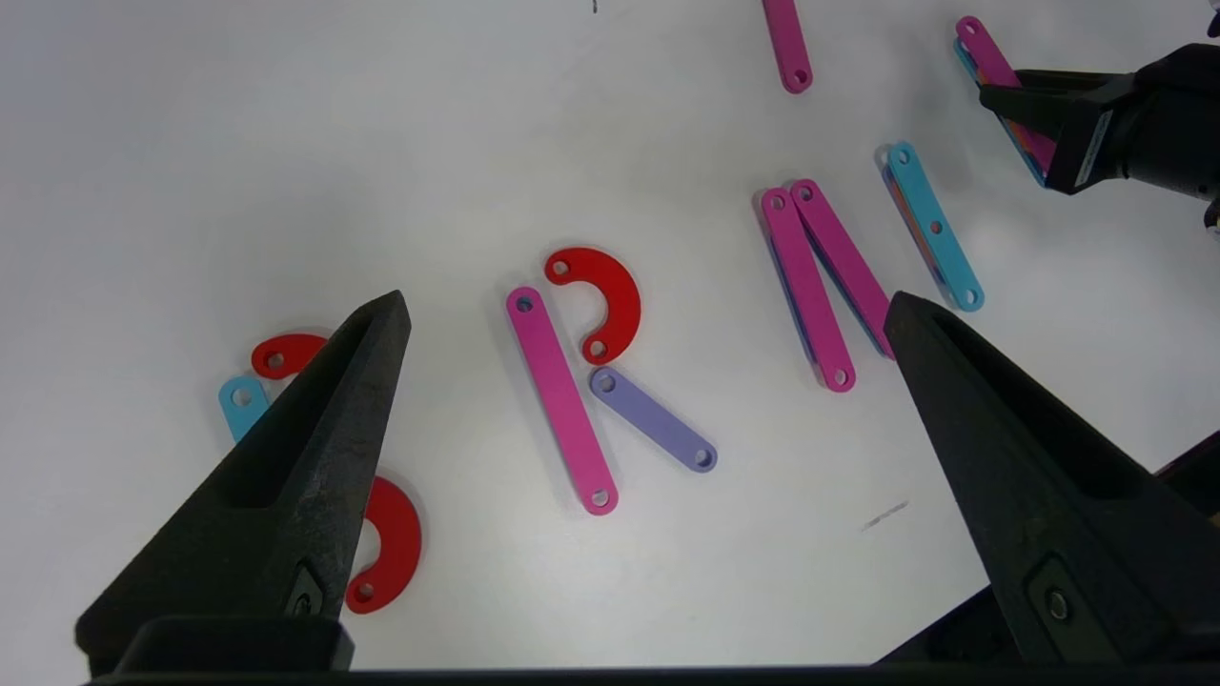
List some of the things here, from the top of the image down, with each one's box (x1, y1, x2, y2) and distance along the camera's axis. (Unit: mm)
- purple plastic bar: [762, 0, 813, 94], 389 mm
- purple plastic bar: [956, 16, 1056, 174], 407 mm
- purple plastic bar: [790, 179, 894, 358], 377 mm
- purple plastic bar: [762, 188, 856, 393], 370 mm
- red curved plastic piece: [544, 247, 641, 366], 354 mm
- purple plastic bar: [506, 287, 619, 515], 336 mm
- red curved plastic piece: [252, 333, 327, 380], 319 mm
- purple plastic bar: [589, 367, 718, 473], 349 mm
- red curved plastic piece: [346, 476, 422, 614], 319 mm

